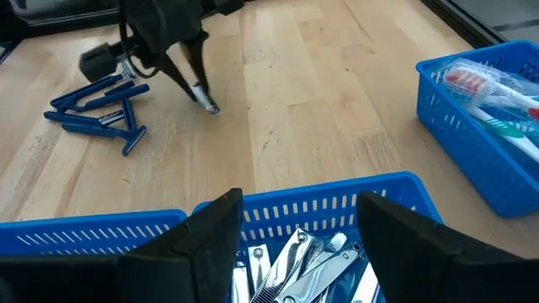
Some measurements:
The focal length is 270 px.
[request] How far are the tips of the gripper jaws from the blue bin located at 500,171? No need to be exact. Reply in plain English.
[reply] Straight-line range from the fingertips to the blue bin located at 500,171: 17 centimetres.
